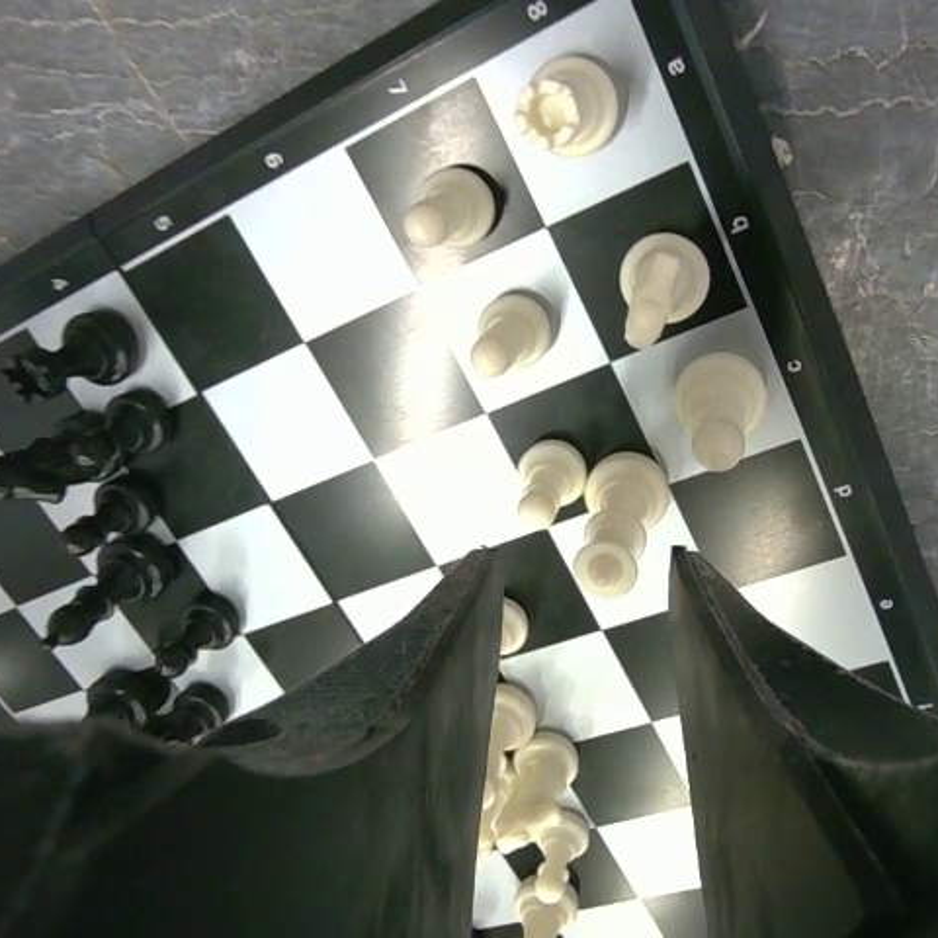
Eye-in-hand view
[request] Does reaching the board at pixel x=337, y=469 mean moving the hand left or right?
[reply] left
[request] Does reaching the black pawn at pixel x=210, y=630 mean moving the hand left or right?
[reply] left
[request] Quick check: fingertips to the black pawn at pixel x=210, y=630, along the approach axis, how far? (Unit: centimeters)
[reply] approx. 2.8 centimeters
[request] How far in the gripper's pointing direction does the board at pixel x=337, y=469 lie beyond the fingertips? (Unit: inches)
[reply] approx. 2.0 inches
